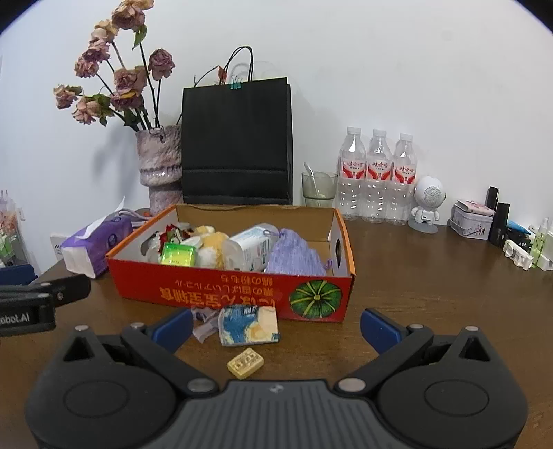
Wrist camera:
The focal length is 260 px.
Comparing the small yellow block at pixel (245,362) with the green packet at pixel (177,256), the nearer to the camera is the small yellow block.
The distance between the lens and the white jar at pixel (254,244) is 0.358m.
Depth-wise, the surface at (213,259) exceeds the orange cardboard box at pixel (221,293) by 0.071m.
